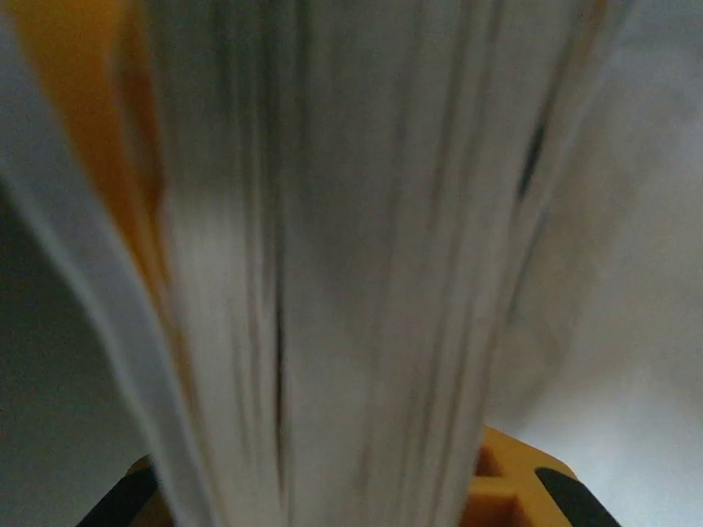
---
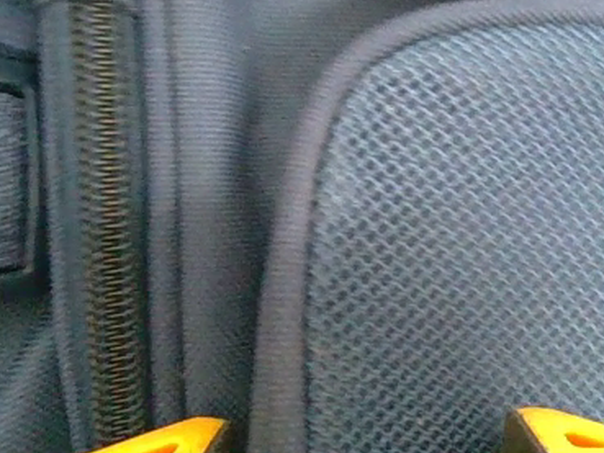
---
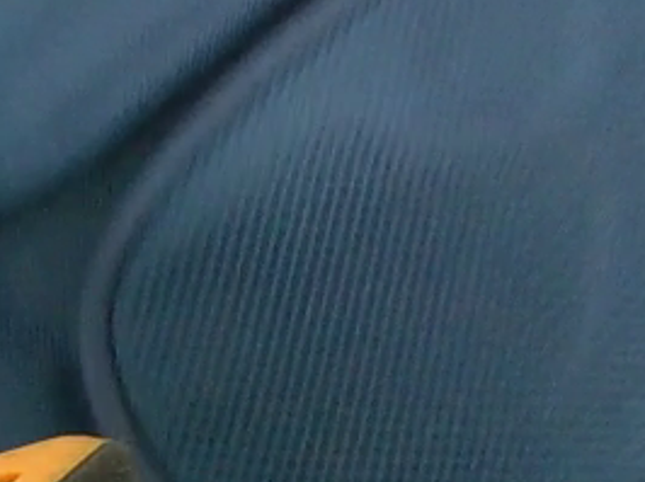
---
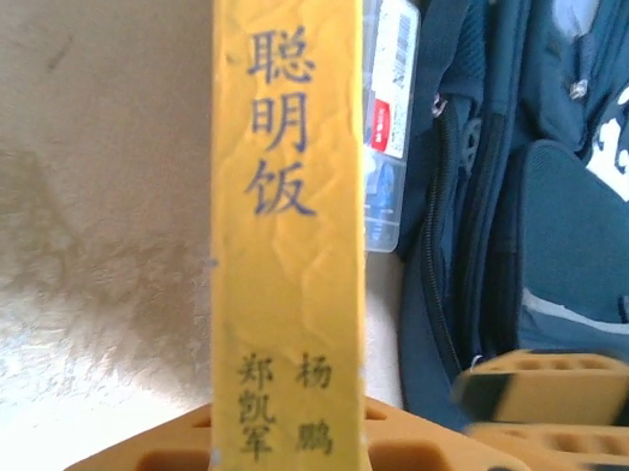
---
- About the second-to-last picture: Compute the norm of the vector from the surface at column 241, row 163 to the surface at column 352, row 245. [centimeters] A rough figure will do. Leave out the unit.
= 2
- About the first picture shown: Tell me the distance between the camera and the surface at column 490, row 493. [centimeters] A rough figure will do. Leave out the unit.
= 6
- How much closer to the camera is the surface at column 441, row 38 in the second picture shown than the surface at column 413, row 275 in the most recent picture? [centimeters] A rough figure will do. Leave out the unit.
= 16
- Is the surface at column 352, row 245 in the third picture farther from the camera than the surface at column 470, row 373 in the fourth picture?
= No.
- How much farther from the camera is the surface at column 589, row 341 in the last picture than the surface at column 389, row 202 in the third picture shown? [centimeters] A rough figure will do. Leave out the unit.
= 16
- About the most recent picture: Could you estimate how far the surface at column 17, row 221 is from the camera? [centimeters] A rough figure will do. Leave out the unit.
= 13
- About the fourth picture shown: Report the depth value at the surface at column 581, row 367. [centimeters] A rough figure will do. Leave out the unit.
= 18
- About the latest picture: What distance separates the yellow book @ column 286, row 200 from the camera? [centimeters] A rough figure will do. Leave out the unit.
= 5
